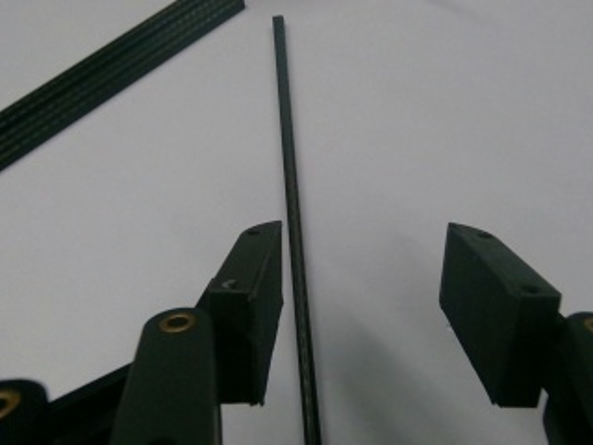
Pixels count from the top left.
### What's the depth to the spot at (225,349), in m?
0.073 m.

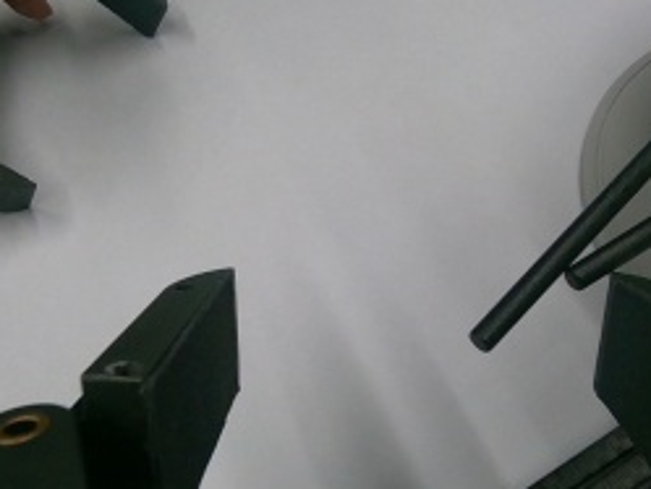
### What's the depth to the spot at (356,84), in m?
0.211 m.

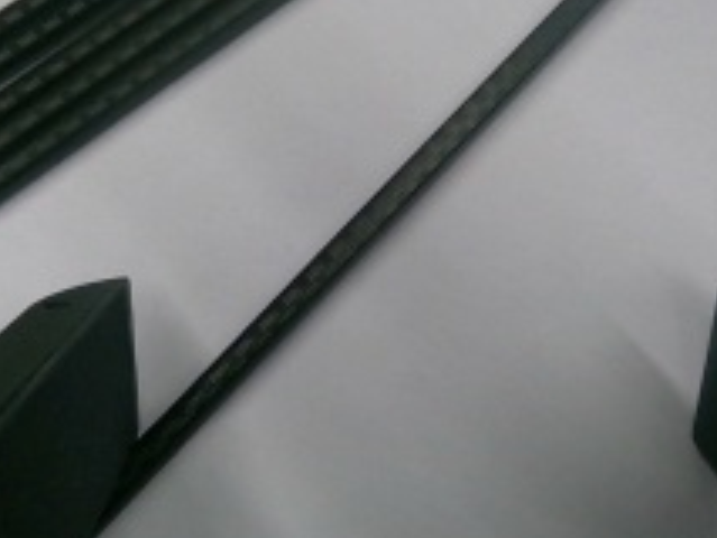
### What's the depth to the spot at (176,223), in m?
0.120 m.

